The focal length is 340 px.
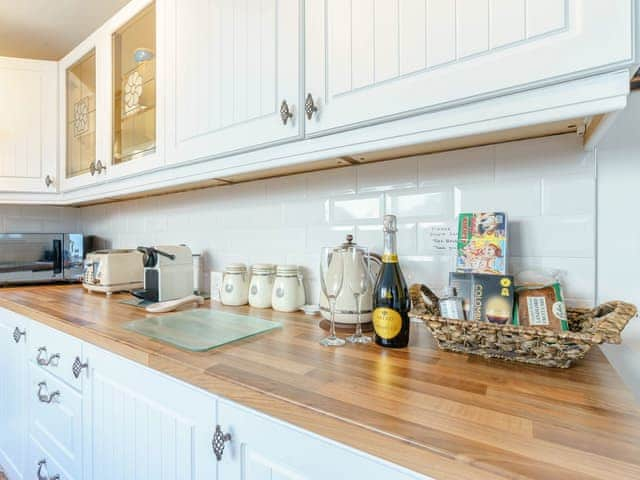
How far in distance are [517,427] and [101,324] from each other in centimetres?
108

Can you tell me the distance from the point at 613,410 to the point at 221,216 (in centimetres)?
138

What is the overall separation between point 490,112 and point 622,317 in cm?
44

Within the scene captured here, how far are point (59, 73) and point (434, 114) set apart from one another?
212 cm

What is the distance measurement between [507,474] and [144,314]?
1.13 m

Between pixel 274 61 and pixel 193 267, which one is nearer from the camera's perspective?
pixel 274 61

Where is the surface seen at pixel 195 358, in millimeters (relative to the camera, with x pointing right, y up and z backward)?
(-266, -253, -736)

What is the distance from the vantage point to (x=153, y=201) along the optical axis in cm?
183

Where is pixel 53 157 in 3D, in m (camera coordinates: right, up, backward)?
(-1.44, 0.45, -1.87)

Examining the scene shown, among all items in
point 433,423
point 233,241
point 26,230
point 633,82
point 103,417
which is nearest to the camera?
point 433,423

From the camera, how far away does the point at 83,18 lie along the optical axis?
1595 millimetres

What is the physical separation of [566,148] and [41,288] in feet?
7.64

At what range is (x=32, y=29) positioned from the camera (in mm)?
1677

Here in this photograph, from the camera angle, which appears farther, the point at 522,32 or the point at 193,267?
the point at 193,267

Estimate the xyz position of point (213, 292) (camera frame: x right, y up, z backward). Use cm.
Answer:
(-44, -22, -144)

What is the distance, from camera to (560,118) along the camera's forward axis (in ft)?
1.98

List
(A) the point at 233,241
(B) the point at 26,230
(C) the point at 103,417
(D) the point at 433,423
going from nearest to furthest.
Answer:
(D) the point at 433,423 < (C) the point at 103,417 < (A) the point at 233,241 < (B) the point at 26,230

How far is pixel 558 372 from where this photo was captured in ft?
2.10

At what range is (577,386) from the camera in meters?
0.58

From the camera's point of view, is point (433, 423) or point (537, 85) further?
point (537, 85)

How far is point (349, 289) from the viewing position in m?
0.99

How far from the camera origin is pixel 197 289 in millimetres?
1598

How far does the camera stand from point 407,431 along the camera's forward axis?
449 millimetres
